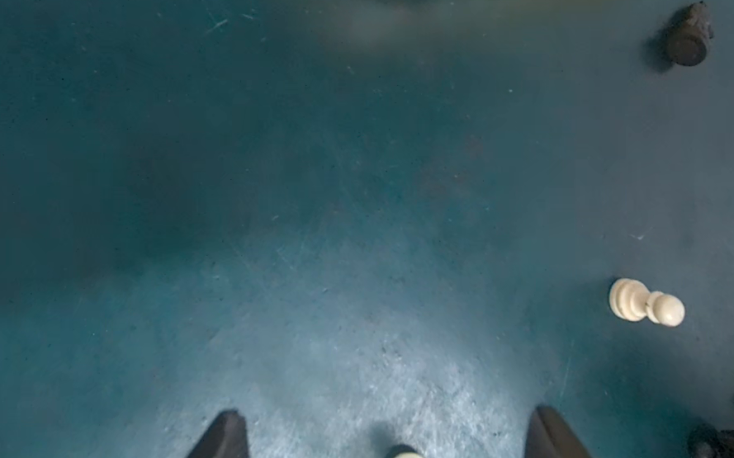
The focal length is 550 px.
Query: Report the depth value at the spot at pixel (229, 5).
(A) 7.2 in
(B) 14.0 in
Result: (A)
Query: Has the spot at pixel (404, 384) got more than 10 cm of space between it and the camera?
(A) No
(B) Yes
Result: (B)
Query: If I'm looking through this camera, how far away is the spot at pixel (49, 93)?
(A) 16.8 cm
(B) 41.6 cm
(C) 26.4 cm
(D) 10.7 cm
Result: (A)
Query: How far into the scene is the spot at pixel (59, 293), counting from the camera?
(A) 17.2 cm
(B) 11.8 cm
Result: (A)
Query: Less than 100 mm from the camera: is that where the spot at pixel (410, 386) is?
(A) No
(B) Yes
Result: (A)
